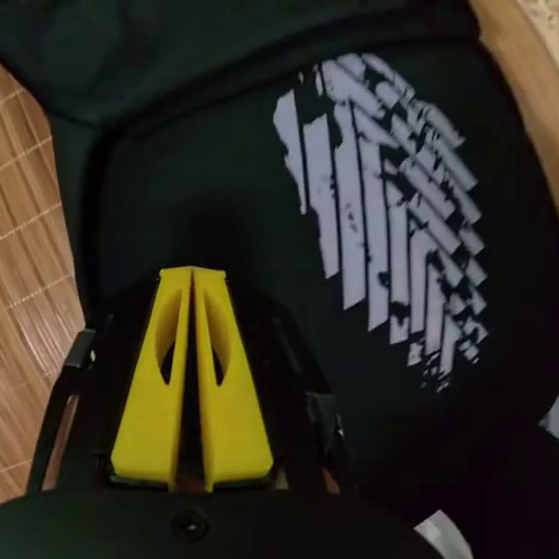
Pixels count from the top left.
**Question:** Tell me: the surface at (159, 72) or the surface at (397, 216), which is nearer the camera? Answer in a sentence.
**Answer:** Between the surface at (397, 216) and the surface at (159, 72), the nearer to the camera turns out to be the surface at (159, 72).

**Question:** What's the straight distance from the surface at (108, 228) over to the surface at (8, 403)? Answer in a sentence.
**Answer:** From the surface at (108, 228) to the surface at (8, 403) it is 6.9 inches.

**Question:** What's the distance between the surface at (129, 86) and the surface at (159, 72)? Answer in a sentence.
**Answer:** Taking depth into account, the surface at (129, 86) and the surface at (159, 72) are 1.0 inches apart.

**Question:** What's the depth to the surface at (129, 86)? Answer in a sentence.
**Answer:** The estimated depth of the surface at (129, 86) from the camera is 7.5 inches.

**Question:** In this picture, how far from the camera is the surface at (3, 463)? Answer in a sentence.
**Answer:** Measured from the camera, the surface at (3, 463) is 7.3 inches away.

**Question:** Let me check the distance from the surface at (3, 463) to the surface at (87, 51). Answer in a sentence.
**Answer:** The direct distance between the surface at (3, 463) and the surface at (87, 51) works out to 14.7 inches.

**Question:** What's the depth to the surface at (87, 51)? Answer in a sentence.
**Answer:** From the lens, the surface at (87, 51) is about 7.0 inches away.

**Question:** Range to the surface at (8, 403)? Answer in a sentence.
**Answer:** The camera depth at the surface at (8, 403) is 7.4 inches.

